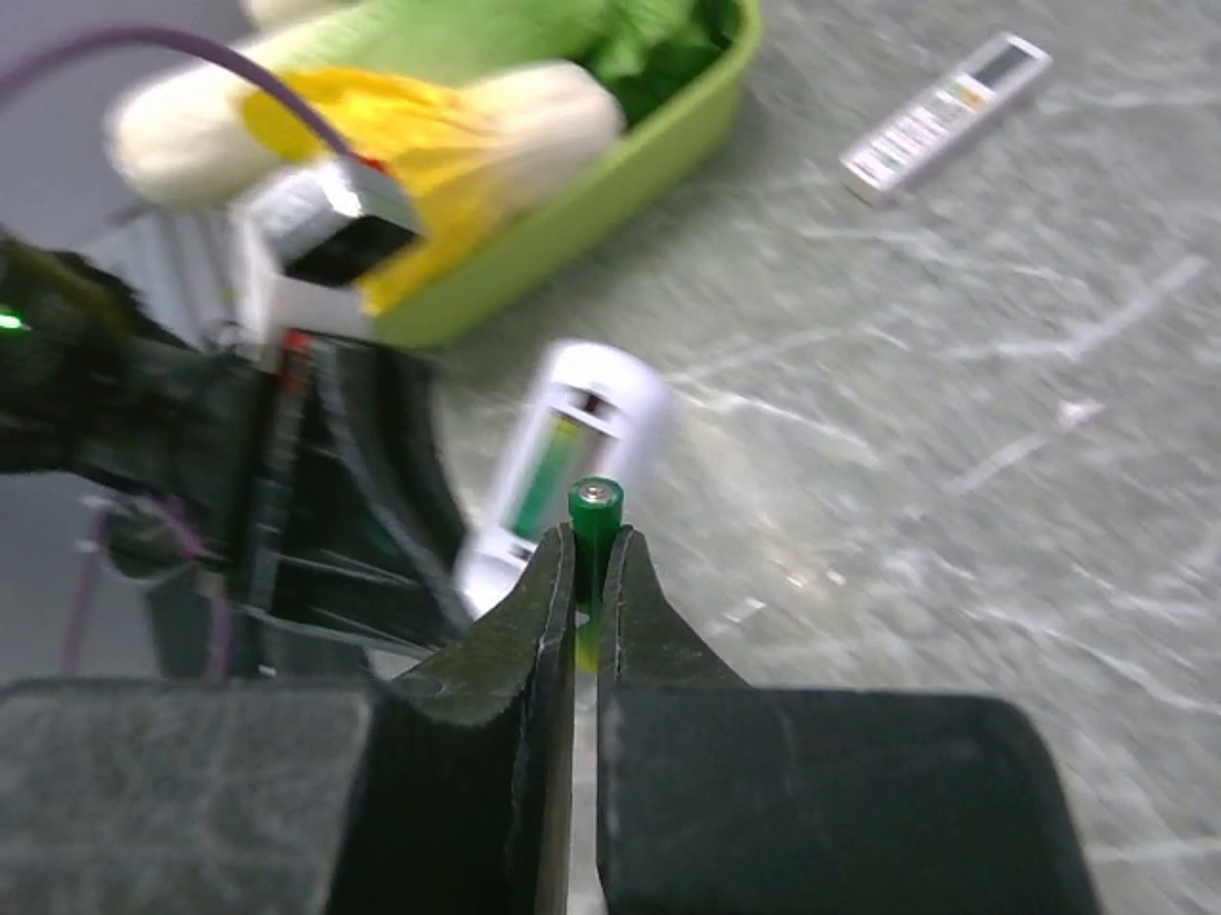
If this photo were flipped left-to-right, would the green battery at (596, 496) appear to the right or left of the remote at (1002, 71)? Answer: right
If the lens is focused on the green battery at (596, 496), should I tell the photographer to turn the focus nearer or farther to sharpen the remote? Answer: farther
Would the remote mostly fit inside a crop of the image's right half? Answer: yes
Of the statements the remote is nearer or the green battery at (596, 496) is nearer, regarding closeness to the lens, which one is an error? Answer: the remote is nearer
